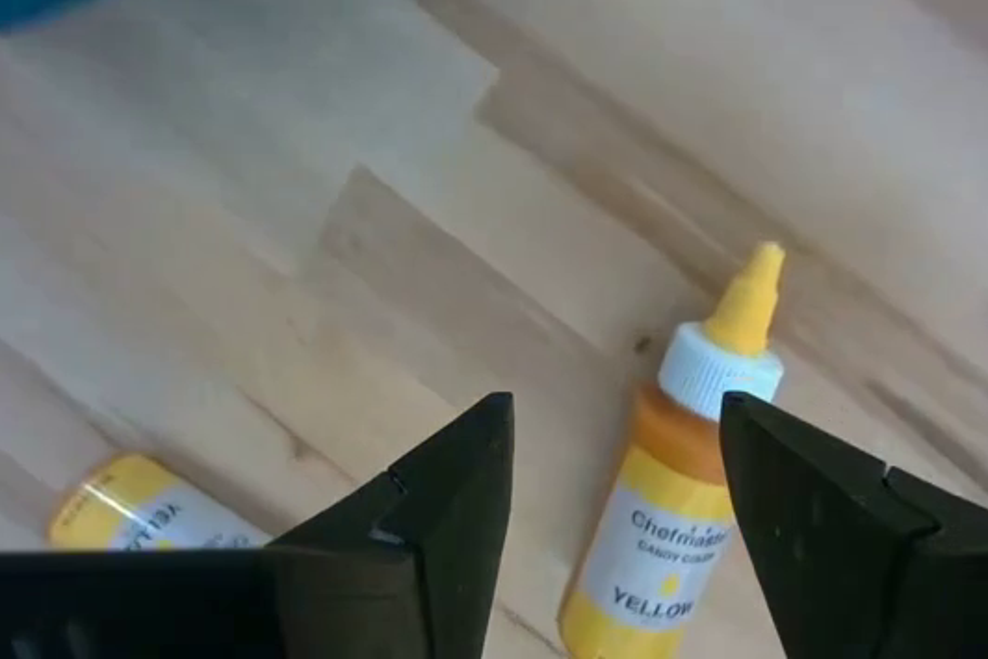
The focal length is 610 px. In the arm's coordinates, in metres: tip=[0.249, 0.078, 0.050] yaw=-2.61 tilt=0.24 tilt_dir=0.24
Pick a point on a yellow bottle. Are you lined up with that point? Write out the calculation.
Yellow bottle: pixel (673, 478)
Where the gripper would land: (664, 327)
Offset right in the image ≈ 0.006 m
Offset up in the image ≈ -0.027 m
Image right, in the arm's axes = (cos(yaw), sin(yaw)) = (cos(-2.61), sin(-2.61)) = (-0.862, -0.507)
Image up, in the arm's axes = (-sin(yaw), cos(yaw)) = (0.507, -0.862)
Move = offset right × image right + offset up × image up = 0.006 × (-0.862, -0.507) + (-0.027) × (0.507, -0.862) = (-0.019, 0.020) m
Goal = tip + move = (0.249, 0.078) + (-0.019, 0.020) = (0.230, 0.098) m
Length of the move = √((-0.019)² + 0.020²) = 0.028 m
Lined up (within 0.02 m)? 0.028 ≥ 0.02, so no
